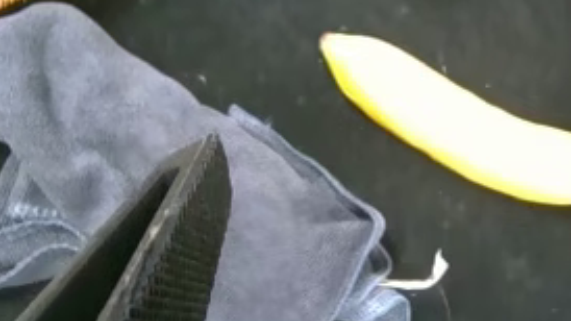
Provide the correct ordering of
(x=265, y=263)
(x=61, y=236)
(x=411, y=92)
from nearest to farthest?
(x=265, y=263), (x=61, y=236), (x=411, y=92)

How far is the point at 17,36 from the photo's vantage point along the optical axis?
268mm

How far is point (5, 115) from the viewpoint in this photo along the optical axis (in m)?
0.260

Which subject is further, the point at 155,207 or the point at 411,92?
the point at 411,92

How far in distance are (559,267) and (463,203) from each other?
0.191 ft

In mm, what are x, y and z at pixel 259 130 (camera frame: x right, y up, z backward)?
(-10, 13, -313)

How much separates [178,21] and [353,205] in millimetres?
132

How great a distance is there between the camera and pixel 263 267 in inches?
9.55

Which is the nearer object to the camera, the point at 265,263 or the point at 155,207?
the point at 155,207

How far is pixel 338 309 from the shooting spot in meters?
0.238

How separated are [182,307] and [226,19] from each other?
256 mm

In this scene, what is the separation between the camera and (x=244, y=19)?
34.5cm

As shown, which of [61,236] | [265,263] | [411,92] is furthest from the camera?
[411,92]

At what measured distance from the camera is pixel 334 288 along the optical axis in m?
0.240

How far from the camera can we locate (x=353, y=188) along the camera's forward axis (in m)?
0.315

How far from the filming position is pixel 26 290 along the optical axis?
276 millimetres

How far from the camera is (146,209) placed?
10.5 cm

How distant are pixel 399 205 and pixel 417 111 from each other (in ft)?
0.148

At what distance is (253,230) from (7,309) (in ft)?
0.318

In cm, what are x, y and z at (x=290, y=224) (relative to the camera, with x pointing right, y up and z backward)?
(0.3, -2.4, -25.3)

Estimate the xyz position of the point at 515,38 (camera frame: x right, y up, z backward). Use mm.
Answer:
(132, 70, -371)

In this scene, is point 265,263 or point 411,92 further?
point 411,92

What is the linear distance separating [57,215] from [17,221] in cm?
1.5
